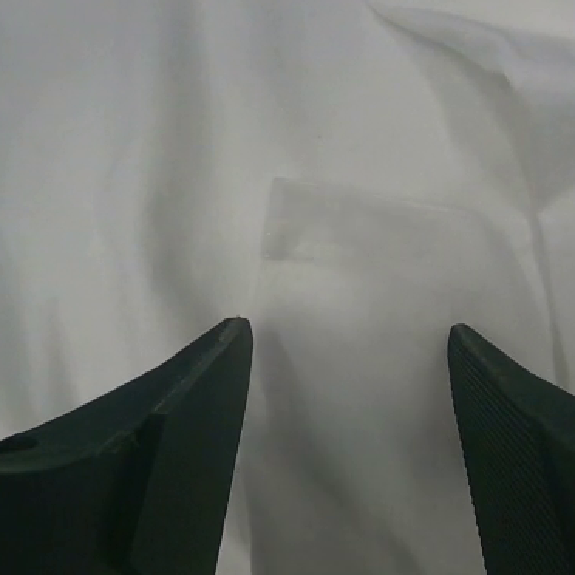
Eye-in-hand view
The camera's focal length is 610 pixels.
**left or right to line up w/ the white cloth near [515, 144]? Reply in plain English.**
Right, as far as I can tell.

**How far forward, along the gripper's axis, is the white cloth near [515, 144] from the tips of the jaws? Reply in plain English.**
Looks like 53 mm.

